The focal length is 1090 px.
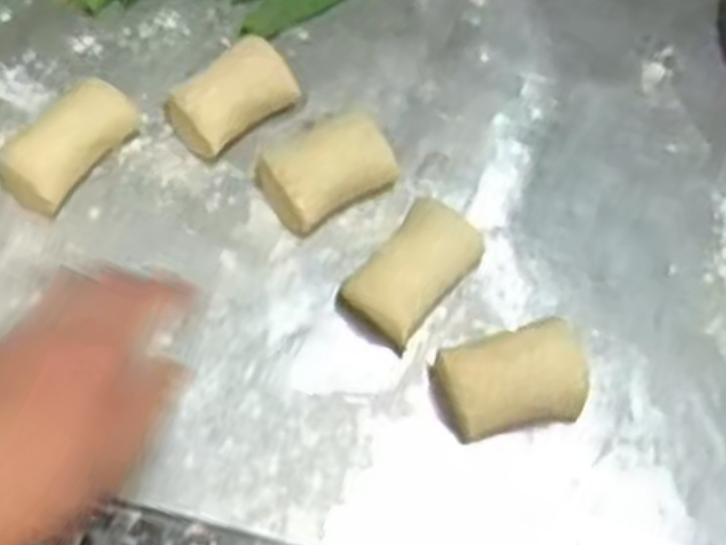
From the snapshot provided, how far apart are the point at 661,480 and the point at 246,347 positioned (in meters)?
0.232

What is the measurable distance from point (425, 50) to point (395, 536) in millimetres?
301

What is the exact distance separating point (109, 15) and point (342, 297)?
9.50 inches

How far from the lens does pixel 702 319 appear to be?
64.6cm

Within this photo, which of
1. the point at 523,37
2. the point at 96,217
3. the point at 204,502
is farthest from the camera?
the point at 523,37

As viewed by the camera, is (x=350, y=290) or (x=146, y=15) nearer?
(x=350, y=290)

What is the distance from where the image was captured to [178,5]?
690 millimetres

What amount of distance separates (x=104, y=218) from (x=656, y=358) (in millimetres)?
325

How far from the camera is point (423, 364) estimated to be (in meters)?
0.614

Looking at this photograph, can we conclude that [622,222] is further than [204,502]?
Yes

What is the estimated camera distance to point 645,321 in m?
0.643

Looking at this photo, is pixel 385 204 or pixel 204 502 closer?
pixel 204 502

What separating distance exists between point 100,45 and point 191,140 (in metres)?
0.098

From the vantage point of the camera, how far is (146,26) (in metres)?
0.685

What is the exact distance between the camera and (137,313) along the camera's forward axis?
17.98 inches

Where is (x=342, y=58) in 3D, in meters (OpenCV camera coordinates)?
(-0.014, -0.136, 0.688)

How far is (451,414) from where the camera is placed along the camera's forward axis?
0.597 metres

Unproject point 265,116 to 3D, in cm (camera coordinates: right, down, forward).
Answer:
(-5.9, -9.5, 65.3)

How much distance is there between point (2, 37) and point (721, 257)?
18.16 inches

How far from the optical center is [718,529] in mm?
597

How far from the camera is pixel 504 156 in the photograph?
674 millimetres

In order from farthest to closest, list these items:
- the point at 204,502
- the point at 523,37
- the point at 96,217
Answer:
the point at 523,37 > the point at 96,217 > the point at 204,502

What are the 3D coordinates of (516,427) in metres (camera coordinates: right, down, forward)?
(0.081, 0.081, 0.599)
